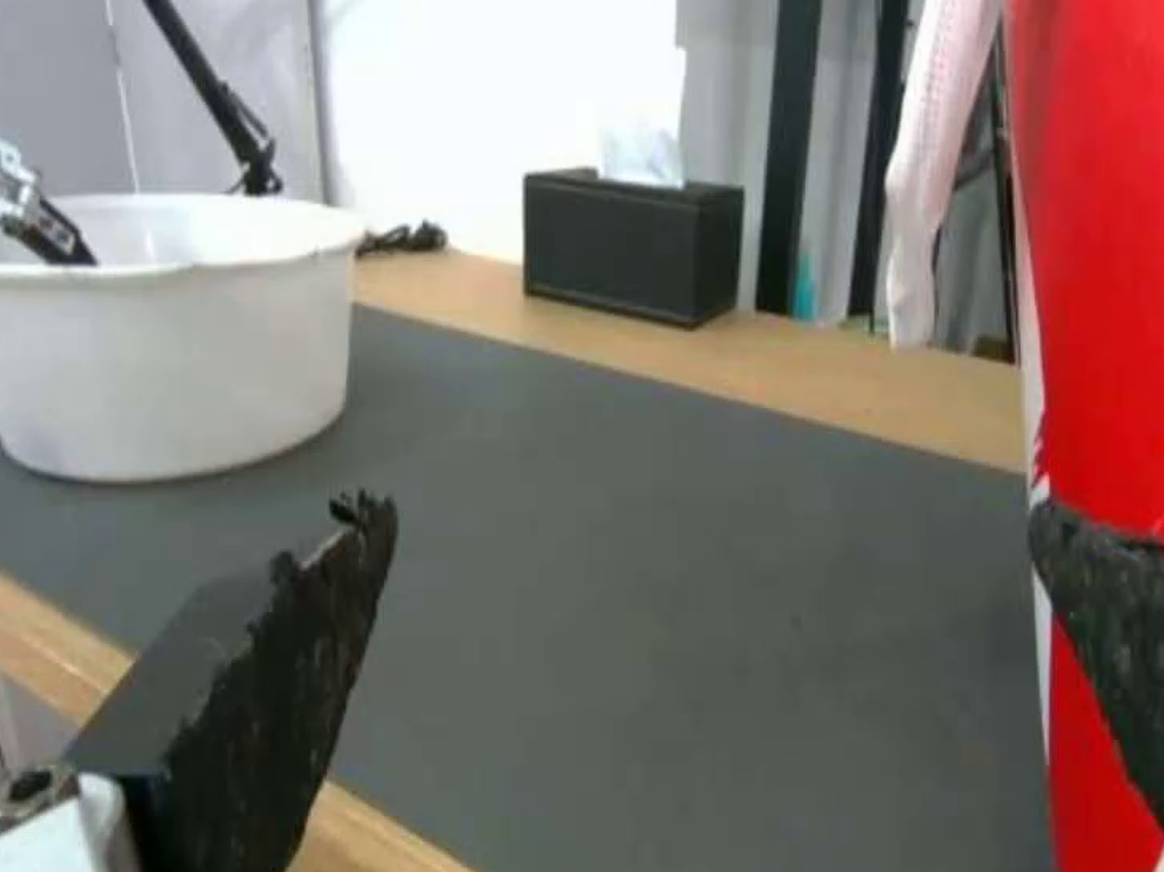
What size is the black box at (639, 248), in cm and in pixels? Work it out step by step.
True size ≈ 22.3 cm
Endpoints: (524, 234), (738, 260)
Size in the image = √((738 − 524)² + (260 − 234)²) = 216 px
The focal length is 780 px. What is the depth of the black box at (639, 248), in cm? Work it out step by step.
Distance = focal length × true size ÷ size in the image = 780 × 22.3 ÷ 216 = 80.5 cm
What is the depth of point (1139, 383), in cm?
16.7
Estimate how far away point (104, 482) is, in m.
0.433
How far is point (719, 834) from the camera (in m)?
0.261
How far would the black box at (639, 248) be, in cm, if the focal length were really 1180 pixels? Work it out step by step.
Distance = focal length × true size ÷ size in the image = 1180 × 22.3 ÷ 216 = 121.8 cm
